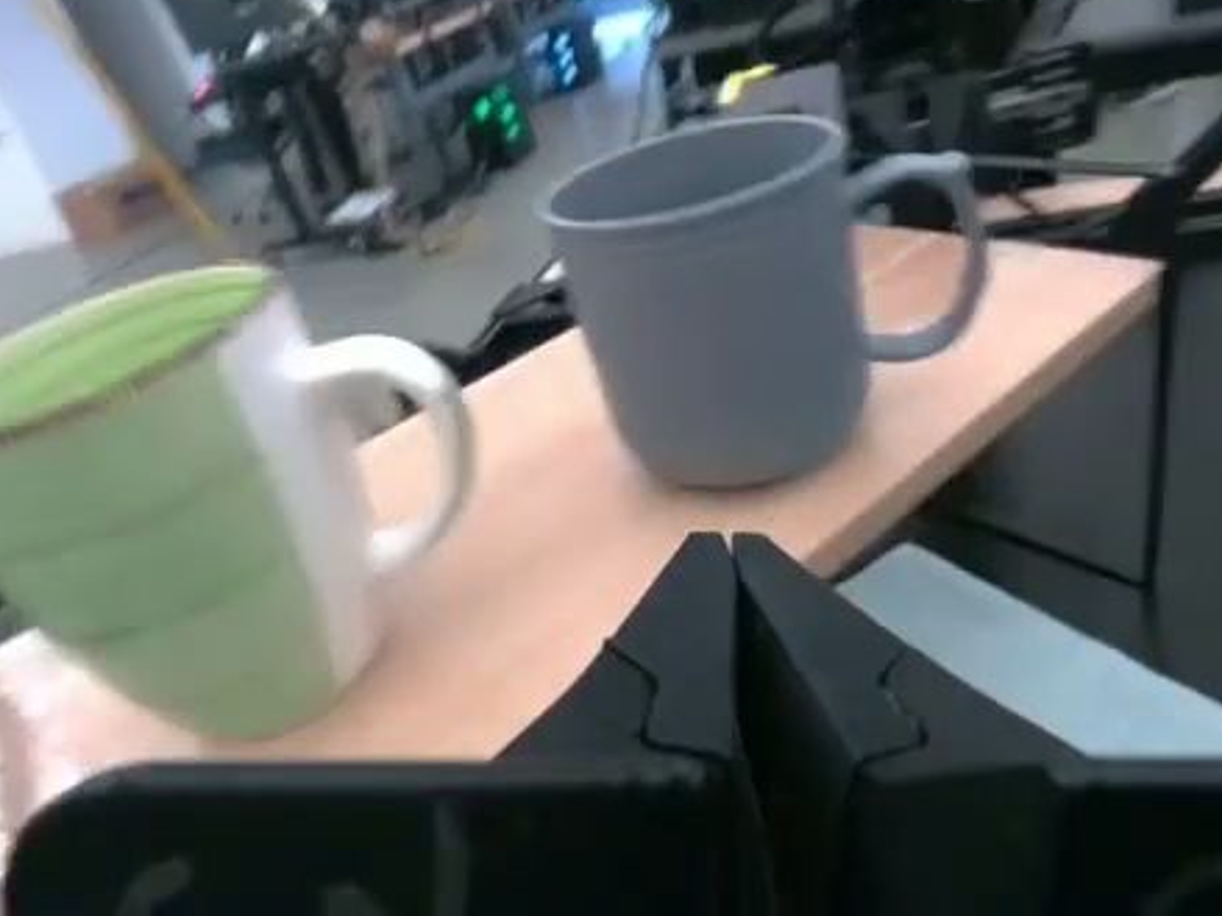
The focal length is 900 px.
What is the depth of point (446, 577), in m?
0.274
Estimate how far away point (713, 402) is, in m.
0.248
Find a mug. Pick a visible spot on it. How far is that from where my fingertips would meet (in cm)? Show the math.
Where the fingertips would meet: at (731, 581), depth ≈ 11.0 cm
Mug: at (118, 455), depth ≈ 17.3 cm
Forward = object depth - fingertip depth = 17.3 - 11.0 = 6.3 cm
Right of the fingertips ≈ -11.3 cm
Down from the fingertips ≈ -1.3 cm
Distance = √(forward² + right² + down²) = √(6.3² + (-11.3)² + (-1.3)²) = 13.0 cm
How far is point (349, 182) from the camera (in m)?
4.792
